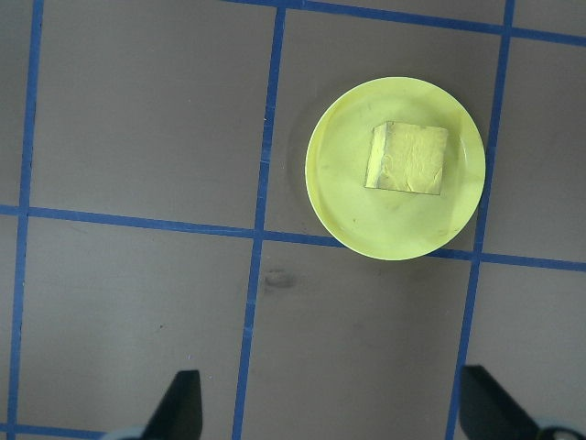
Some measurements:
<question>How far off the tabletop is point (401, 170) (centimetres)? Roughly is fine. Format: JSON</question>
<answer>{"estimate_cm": 6}</answer>
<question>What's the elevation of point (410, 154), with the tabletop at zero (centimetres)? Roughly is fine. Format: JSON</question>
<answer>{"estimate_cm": 6}</answer>
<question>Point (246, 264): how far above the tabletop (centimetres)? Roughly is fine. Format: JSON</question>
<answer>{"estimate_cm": 0}</answer>
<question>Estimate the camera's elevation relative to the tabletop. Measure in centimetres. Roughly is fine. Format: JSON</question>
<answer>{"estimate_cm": 44}</answer>
